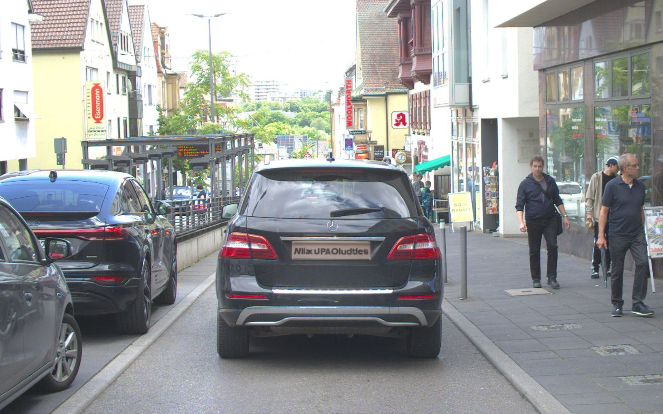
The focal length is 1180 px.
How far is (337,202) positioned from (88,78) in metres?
53.5

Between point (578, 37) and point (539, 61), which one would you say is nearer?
point (578, 37)

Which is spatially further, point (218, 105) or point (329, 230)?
point (218, 105)

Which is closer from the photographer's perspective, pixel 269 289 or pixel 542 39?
pixel 269 289

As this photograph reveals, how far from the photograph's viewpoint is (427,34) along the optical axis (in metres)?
44.8

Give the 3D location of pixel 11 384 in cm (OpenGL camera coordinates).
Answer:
(-173, -98, -643)

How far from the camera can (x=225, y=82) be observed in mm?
47874

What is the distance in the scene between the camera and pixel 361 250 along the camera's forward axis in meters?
9.39

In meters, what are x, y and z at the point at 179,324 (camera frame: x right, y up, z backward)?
(-1.58, -1.27, -12.51)

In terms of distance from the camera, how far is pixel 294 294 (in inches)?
364

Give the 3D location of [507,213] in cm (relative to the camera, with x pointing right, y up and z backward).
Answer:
(476, -27, -3161)

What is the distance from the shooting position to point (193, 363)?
9.98 meters

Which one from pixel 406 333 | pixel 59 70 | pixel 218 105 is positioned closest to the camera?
pixel 406 333

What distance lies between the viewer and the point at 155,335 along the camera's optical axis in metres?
11.5

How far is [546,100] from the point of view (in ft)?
86.2

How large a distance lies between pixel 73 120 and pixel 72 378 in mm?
54225

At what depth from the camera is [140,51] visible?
76908 mm

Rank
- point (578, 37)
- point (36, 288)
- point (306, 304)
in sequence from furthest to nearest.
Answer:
point (578, 37) → point (306, 304) → point (36, 288)

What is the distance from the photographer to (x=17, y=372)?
670 cm

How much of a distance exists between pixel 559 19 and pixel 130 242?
12.6 metres

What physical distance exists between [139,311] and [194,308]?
9.12 feet

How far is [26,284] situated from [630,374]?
4642 millimetres

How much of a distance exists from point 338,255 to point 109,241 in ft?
8.51
